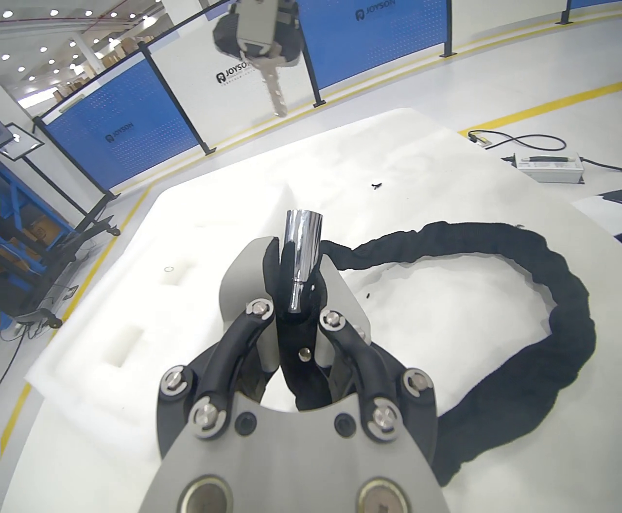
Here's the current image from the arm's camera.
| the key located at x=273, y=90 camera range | 146 mm. |
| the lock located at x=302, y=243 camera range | 112 mm. |
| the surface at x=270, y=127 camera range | 2798 mm. |
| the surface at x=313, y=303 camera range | 105 mm. |
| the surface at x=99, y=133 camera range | 2613 mm. |
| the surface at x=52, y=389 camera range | 189 mm. |
